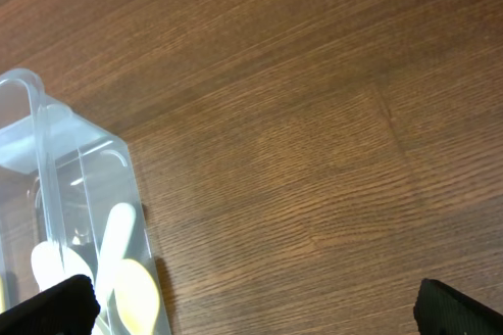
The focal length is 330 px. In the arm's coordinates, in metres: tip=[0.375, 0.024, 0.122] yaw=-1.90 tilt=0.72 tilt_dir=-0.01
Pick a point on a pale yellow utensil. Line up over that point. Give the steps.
Pale yellow utensil: pixel (134, 288)
Going straight down, the gripper lands at: (309, 271)
Gap right in the picture: about -0.123 m
Gap up in the picture: about -0.014 m
Picture right, in the arm's axes = (cos(yaw), sin(yaw)) = (cos(-1.90), sin(-1.90)) = (-0.323, -0.946)
Picture up, in the arm's axes = (-sin(yaw), cos(yaw)) = (0.946, -0.323)
Move = gap right * picture right + gap up * picture up = -0.123 * (-0.323, -0.946) + (-0.014) * (0.946, -0.323) = (0.026, 0.121) m
New position = tip + move = (0.375, 0.024) + (0.026, 0.121) = (0.401, 0.145) m
Distance to move = sqrt(0.026^2 + 0.121^2) = 0.124 m
Already lined up (within 0.02 m)? 0.124 >= 0.02, so no
